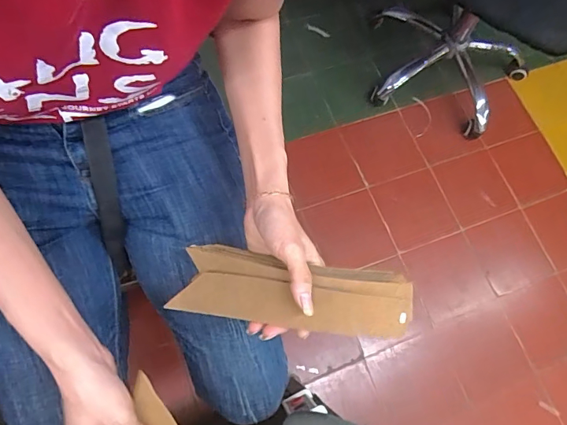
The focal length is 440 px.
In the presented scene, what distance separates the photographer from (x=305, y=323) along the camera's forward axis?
39.5cm

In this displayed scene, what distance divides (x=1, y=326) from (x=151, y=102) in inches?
11.16

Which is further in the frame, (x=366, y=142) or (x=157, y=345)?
(x=366, y=142)

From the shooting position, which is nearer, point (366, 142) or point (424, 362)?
point (424, 362)

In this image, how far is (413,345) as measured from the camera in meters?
1.098

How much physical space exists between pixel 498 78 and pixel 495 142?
0.231 metres

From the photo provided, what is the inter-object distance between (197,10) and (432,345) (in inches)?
40.21

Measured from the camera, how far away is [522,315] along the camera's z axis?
1143 millimetres

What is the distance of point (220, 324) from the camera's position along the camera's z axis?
0.514 metres

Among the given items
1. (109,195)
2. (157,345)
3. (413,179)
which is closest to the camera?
(109,195)

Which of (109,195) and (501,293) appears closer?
(109,195)

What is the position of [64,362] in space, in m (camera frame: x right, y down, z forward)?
(-0.185, 0.127, 0.375)

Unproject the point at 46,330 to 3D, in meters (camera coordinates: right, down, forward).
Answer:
(-0.201, 0.100, 0.375)

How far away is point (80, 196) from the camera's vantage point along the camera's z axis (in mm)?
476

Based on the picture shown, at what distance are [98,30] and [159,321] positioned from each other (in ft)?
2.794

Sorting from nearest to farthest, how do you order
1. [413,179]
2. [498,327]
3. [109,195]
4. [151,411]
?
1. [151,411]
2. [109,195]
3. [498,327]
4. [413,179]

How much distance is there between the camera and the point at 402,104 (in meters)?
1.293

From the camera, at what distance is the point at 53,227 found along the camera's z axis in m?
0.478

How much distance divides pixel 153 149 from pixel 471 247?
3.195 feet

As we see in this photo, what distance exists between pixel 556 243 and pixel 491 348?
36.8 centimetres

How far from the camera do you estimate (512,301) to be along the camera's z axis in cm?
115.7

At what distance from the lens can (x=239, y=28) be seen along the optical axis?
1.443ft

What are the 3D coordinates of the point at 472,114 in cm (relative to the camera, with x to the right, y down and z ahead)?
(55.0, -28.6, 129.2)
